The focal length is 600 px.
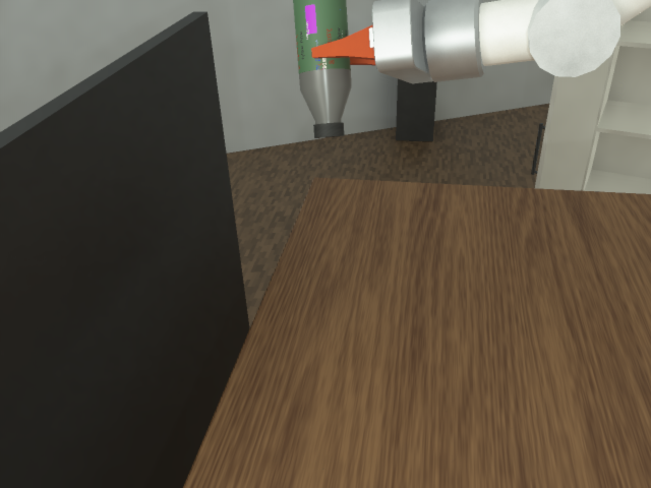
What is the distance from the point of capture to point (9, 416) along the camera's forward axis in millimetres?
467

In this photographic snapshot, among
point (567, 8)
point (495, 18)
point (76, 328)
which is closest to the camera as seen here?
point (567, 8)

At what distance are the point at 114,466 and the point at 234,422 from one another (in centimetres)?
20.8

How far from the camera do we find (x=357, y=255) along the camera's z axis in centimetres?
72.5

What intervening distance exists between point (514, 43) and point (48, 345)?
0.47 m

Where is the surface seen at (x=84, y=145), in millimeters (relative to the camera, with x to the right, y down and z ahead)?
(-219, -89, 544)

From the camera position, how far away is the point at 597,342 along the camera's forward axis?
0.58 m

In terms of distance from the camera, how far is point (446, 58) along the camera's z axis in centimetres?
51.6

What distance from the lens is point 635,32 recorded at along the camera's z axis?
1.84 m

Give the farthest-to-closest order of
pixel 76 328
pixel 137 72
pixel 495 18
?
pixel 137 72 > pixel 76 328 > pixel 495 18

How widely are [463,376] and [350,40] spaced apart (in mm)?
322

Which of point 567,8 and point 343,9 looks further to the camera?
point 343,9

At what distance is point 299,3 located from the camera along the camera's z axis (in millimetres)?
561

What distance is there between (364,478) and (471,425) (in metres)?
0.10

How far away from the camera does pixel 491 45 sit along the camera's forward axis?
19.99 inches

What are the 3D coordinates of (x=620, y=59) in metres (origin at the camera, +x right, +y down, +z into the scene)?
(1.005, -0.628, 2.035)

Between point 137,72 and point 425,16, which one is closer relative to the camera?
point 425,16

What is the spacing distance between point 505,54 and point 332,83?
0.515 feet

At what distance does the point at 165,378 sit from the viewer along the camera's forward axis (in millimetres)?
753

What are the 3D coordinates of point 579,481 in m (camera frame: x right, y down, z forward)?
(0.194, 0.182, 0.457)

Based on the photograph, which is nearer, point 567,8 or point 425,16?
point 567,8

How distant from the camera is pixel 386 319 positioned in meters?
0.62

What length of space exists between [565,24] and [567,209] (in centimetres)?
37.6
